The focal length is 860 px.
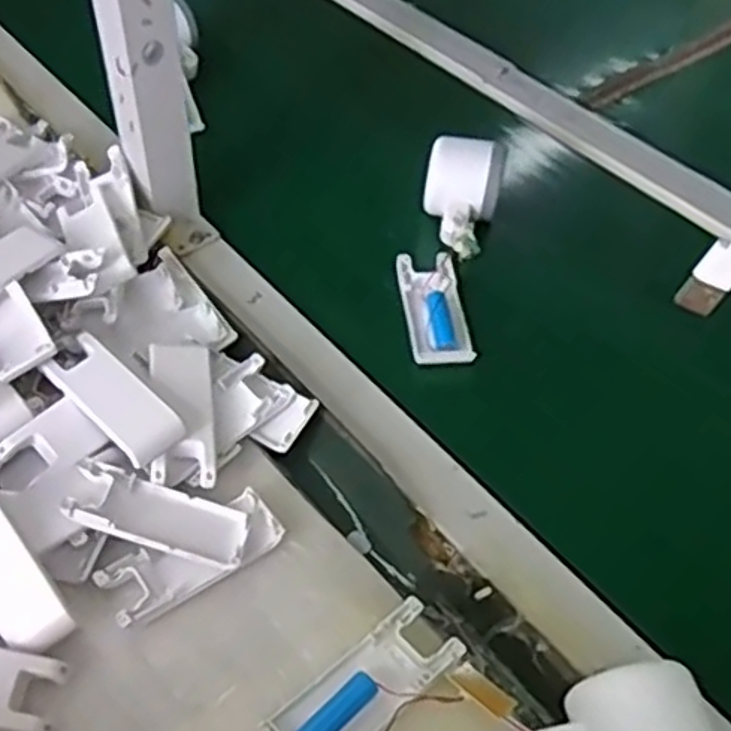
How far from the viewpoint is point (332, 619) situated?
45.0cm

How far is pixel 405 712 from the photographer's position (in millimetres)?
410

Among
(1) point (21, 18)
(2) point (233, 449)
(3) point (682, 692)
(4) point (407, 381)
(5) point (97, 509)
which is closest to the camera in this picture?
(3) point (682, 692)

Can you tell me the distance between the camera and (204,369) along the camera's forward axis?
0.53 meters

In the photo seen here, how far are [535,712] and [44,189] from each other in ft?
1.63

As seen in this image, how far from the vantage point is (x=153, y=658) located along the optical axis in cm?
43.2

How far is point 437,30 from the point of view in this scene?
85.7 centimetres

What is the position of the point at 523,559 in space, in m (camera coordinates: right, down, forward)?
(0.088, 0.112, 0.501)

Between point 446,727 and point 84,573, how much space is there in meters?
0.21

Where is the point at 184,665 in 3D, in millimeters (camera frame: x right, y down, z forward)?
(-94, 157, 429)

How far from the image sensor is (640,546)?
630 millimetres

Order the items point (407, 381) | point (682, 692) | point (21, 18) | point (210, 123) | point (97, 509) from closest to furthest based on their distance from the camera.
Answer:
point (682, 692) → point (97, 509) → point (407, 381) → point (210, 123) → point (21, 18)

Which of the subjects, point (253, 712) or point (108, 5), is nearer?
point (253, 712)

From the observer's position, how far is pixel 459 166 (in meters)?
0.67

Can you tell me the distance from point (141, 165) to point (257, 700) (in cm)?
39.6

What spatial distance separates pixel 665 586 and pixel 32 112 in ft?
2.06

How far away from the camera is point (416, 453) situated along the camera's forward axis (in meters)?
0.54

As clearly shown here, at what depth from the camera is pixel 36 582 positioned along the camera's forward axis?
0.43m

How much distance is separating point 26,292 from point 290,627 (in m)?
0.28

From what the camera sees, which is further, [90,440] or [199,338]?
[199,338]

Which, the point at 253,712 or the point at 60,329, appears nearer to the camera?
the point at 253,712

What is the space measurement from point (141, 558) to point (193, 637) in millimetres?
58

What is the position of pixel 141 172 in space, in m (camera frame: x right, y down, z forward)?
(-0.168, -0.142, 0.630)
